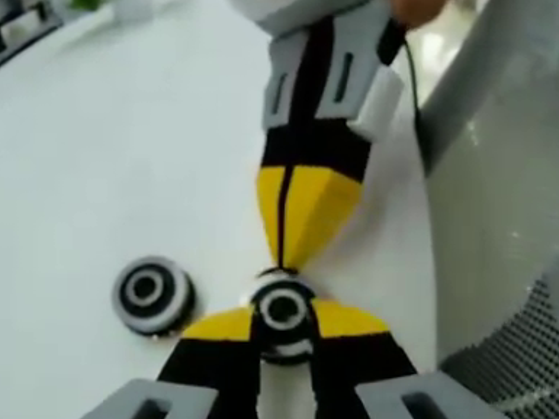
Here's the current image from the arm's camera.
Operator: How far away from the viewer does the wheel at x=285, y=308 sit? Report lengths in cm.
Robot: approx. 13.3 centimetres
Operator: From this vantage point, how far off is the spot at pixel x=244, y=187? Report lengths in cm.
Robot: approx. 20.8 centimetres
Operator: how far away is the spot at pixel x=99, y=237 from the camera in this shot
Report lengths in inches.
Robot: approx. 7.4 inches
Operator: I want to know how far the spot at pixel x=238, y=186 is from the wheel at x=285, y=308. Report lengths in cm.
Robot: approx. 10.1 centimetres
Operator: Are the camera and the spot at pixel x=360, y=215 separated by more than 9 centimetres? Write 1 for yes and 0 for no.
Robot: 1
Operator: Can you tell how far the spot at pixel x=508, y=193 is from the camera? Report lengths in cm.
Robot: approx. 16.0 centimetres
